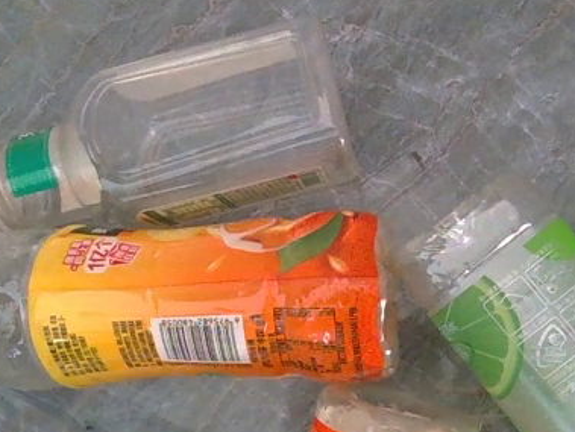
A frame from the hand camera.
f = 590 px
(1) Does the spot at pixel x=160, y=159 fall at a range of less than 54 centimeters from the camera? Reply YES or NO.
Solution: YES
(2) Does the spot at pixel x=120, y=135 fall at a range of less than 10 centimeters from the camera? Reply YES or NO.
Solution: NO
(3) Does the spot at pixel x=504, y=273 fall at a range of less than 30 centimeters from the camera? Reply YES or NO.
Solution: YES
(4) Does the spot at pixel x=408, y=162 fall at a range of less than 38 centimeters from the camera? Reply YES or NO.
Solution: YES
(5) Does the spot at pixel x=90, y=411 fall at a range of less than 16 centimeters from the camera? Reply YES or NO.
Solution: NO
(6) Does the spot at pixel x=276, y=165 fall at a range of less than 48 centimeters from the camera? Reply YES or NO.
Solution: YES
